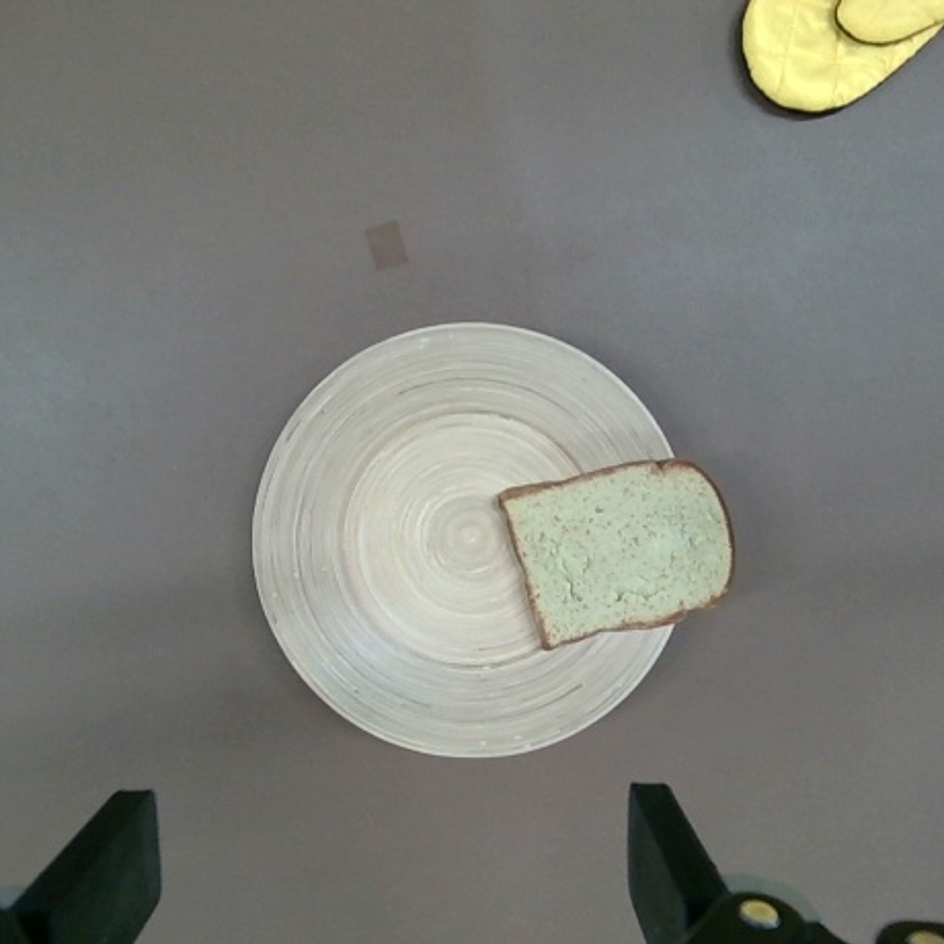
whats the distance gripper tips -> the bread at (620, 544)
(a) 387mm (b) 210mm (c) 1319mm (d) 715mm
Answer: a
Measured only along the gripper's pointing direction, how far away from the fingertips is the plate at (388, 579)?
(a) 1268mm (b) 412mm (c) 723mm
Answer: b
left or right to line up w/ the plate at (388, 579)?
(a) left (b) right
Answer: a
